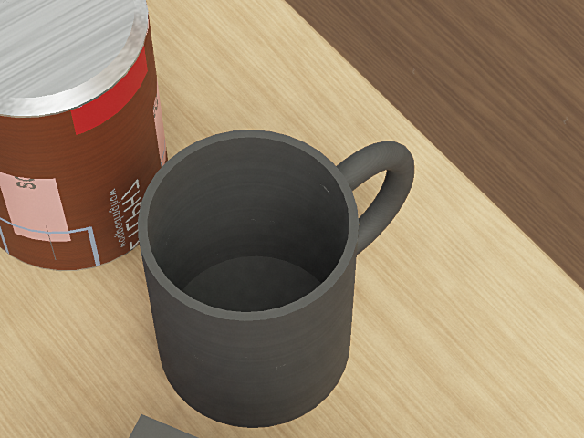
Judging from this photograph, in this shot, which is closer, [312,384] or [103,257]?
[312,384]

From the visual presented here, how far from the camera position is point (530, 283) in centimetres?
57.1

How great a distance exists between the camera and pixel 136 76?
499 millimetres

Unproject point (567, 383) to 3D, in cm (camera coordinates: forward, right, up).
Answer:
(55.1, 9.8, -5.9)

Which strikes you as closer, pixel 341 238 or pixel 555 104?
pixel 341 238

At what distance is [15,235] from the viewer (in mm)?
554

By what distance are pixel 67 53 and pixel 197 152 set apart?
5.2 cm

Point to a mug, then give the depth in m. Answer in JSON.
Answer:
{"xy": [260, 255], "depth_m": 0.573}

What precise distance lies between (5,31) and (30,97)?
27 millimetres

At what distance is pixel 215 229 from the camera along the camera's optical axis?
550 millimetres

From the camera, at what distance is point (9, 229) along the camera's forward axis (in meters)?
0.552

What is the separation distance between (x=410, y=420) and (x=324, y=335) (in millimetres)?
62

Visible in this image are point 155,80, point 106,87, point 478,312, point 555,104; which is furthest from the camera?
point 555,104

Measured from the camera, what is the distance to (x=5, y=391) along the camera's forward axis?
1.804 feet

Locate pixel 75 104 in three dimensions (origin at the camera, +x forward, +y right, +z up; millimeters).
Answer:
(483, -68, 36)

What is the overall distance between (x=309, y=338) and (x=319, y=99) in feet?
0.481

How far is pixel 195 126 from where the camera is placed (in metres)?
0.607

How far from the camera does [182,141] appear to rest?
1.979 feet
